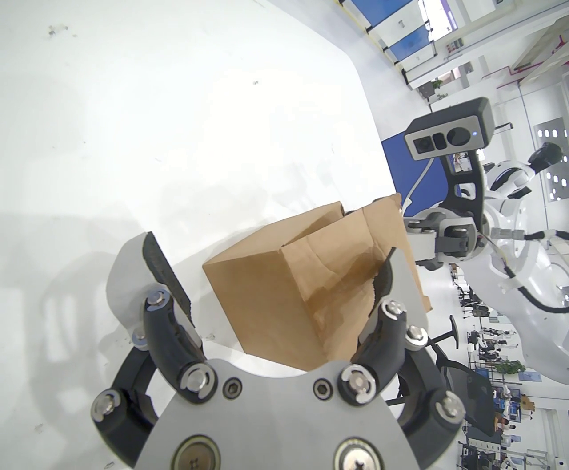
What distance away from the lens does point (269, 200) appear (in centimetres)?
22.2

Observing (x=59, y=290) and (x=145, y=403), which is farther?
(x=59, y=290)

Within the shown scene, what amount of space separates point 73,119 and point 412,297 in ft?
0.67

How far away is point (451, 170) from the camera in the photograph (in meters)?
0.22

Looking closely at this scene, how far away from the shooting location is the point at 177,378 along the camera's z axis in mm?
62

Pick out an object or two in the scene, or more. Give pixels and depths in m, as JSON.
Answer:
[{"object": "carton", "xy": [249, 302], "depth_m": 0.133}, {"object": "table", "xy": [178, 111], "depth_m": 0.164}]

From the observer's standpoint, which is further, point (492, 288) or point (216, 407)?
point (492, 288)

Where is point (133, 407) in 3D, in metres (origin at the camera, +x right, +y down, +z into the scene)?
(-0.048, 0.055, 0.066)

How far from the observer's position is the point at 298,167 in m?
0.27

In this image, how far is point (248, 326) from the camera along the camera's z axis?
0.15 metres

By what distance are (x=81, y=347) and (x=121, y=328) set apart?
20 mm

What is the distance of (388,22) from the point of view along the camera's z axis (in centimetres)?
352.2

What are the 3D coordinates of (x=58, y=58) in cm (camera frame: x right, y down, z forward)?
(-13.2, -11.0, 11.1)

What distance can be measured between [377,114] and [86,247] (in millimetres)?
3989

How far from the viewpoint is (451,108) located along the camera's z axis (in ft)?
0.57

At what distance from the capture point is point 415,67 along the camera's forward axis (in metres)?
4.81

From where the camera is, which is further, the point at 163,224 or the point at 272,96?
the point at 272,96

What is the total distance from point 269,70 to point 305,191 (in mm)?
157
